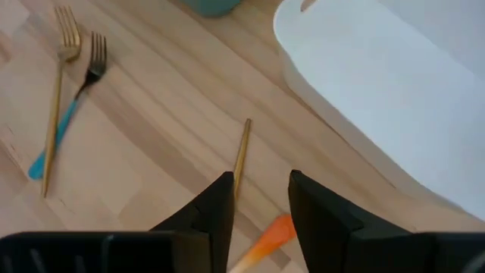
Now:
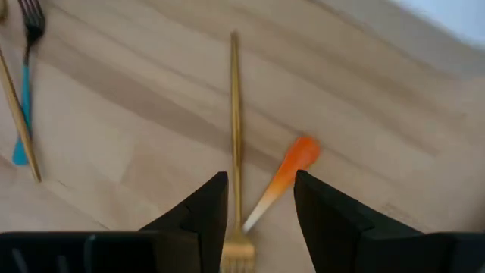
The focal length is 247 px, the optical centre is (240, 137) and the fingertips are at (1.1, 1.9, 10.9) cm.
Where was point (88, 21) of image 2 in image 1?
[139, 80]
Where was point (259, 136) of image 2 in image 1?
[249, 205]
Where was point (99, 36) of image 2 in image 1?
[143, 93]
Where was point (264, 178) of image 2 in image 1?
[245, 243]
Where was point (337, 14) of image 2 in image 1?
[329, 126]
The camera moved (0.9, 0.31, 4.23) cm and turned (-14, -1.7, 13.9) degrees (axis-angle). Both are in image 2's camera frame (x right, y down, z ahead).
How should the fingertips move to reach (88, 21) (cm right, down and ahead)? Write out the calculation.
Same point in image 1: (139, 80)
Lens distortion: small
Corrected for the turn = (139, 80) rotated by (14, 1.7, -13.9) degrees = (121, 41)
Parallax in x = 121 - 88 = 33 px
Pixels from centre = 121 - 240 = -119 px
Depth = (focal length * move right - pixels from centre * move ahead) / parallax = (247 * 0.9 - (-119) * 4.23) / 33 = (222.3 - (-503.37)) / 33 = 725.67 / 33 = 22.0 cm
Right of the camera ≈ -13.8 cm
Down from the camera ≈ -10.4 cm
From the fingertips = (right, down, depth) - fingertips = (-13.8, -10.4, 22.0) - (1.1, 1.9, 10.9) = (-14.9, -12.3, 11.1) cm
Between the fingers? no
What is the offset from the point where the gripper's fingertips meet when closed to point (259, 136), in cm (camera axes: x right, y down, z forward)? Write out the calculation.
Same point in image 1: (249, 205)
Lens distortion: small
Corrected for the turn = (249, 205) rotated by (14, 1.7, -13.9) degrees = (264, 139)
Parallax in x = 264 - 259 = 5 px, too small to triangulate
Depth by eye ≈ 19.7 cm
Right of the camera = (x - centre x) * depth / focal length = (259 - 240) * 19.7 / 247 = 1.5 cm
Down from the camera = (y - centre y) * depth / focal length = (136 - 137) * 19.7 / 247 = -0.1 cm
From the fingertips = (right, down, depth) - fingertips = (1.5, -0.1, 19.7) - (1.1, 1.9, 10.9) = (0.4, -2.0, 8.8) cm
Between the fingers? no
